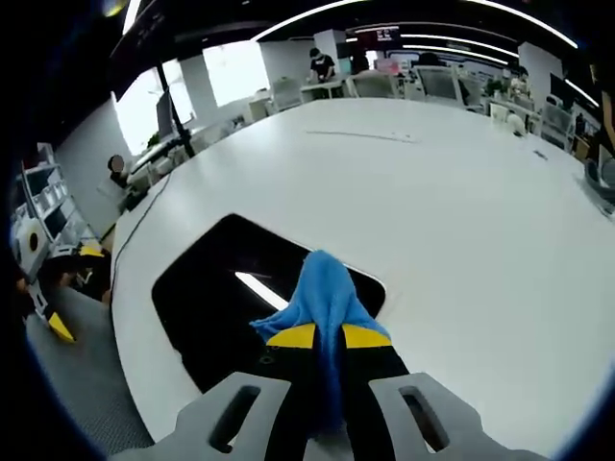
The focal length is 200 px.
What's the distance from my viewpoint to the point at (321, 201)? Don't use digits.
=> twenty-four centimetres
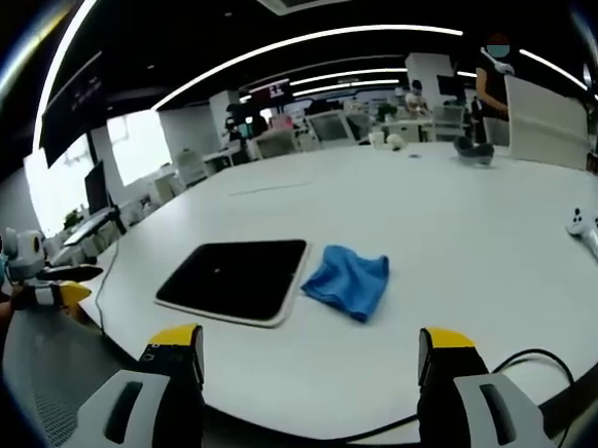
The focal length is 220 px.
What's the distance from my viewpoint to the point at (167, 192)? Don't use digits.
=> three hundred ninety-eight centimetres
